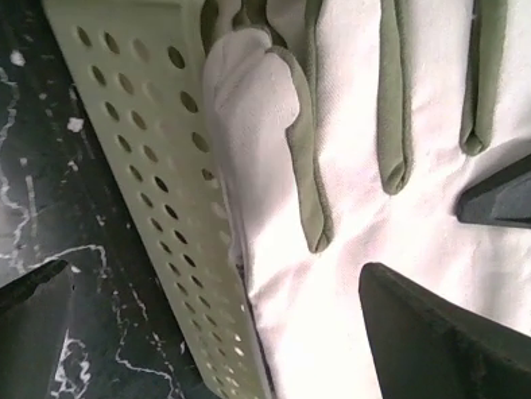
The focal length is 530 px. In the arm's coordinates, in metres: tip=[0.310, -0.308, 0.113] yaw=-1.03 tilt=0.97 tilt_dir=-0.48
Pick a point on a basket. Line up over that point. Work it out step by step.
Basket: at (124, 16)
Going straight down, the gripper lands at: (22, 189)
Gap right in the picture ≈ 0.009 m
Gap up in the picture ≈ 0.066 m
Picture right, in the arm's axes = (cos(yaw), sin(yaw)) = (cos(-1.03), sin(-1.03)) = (0.515, -0.857)
Picture up, in the arm's axes = (-sin(yaw), cos(yaw)) = (0.857, 0.515)
Move = gap right × picture right + gap up × picture up = 0.009 × (0.515, -0.857) + 0.066 × (0.857, 0.515) = (0.061, 0.026) m
New position = tip + move = (0.310, -0.308) + (0.061, 0.026) = (0.371, -0.282) m
Distance to move = √(0.061² + 0.026²) = 0.066 m
Already lined up (within 0.02 m)? 0.066 ≥ 0.02, so no
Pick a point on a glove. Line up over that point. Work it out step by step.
Glove: at (352, 140)
Going straight down, the gripper lands at: (22, 189)
Gap right in the picture ≈ 0.048 m
Gap up in the picture ≈ 0.031 m
Picture right, in the arm's axes = (cos(yaw), sin(yaw)) = (cos(-1.03), sin(-1.03)) = (0.515, -0.857)
Picture up, in the arm's axes = (-sin(yaw), cos(yaw)) = (0.857, 0.515)
Move = gap right × picture right + gap up × picture up = 0.048 × (0.515, -0.857) + 0.031 × (0.857, 0.515) = (0.051, -0.025) m
New position = tip + move = (0.310, -0.308) + (0.051, -0.025) = (0.361, -0.333) m
Distance to move = √(0.051² + (-0.025)²) = 0.057 m
Already lined up (within 0.02 m)? 0.057 ≥ 0.02, so no
